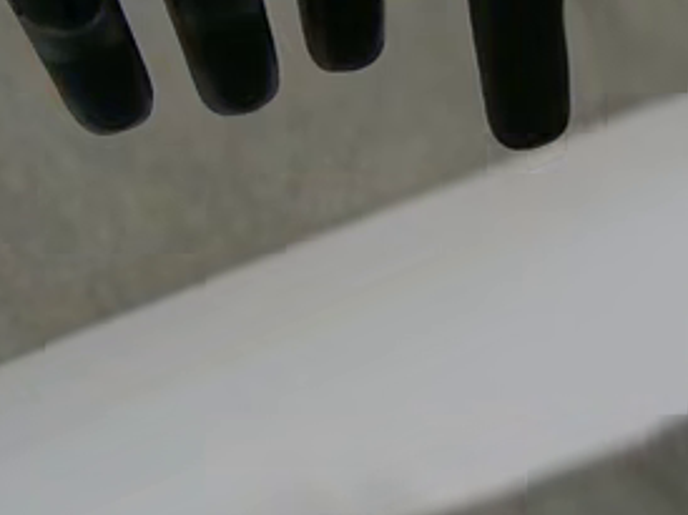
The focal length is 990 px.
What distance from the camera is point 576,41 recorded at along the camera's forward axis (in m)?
0.68

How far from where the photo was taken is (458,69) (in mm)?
664

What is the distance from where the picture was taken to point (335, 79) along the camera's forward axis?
646mm

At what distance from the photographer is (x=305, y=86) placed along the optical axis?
0.64 m

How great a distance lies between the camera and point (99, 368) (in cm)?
56.2

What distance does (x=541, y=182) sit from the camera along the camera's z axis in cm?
62.1

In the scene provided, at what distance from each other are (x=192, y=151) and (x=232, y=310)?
0.364ft

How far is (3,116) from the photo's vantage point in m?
0.61

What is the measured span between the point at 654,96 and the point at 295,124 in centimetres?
26.0

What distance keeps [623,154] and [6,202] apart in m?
0.37

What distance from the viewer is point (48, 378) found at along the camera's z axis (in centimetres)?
57.4

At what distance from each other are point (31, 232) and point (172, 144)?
0.10m

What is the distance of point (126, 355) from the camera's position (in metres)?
0.56

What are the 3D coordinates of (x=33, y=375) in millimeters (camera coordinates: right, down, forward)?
(-170, 68, 588)

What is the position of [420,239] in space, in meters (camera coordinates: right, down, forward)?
(0.046, -0.010, 0.589)

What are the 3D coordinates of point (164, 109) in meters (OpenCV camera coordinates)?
(-0.102, -0.085, 0.625)
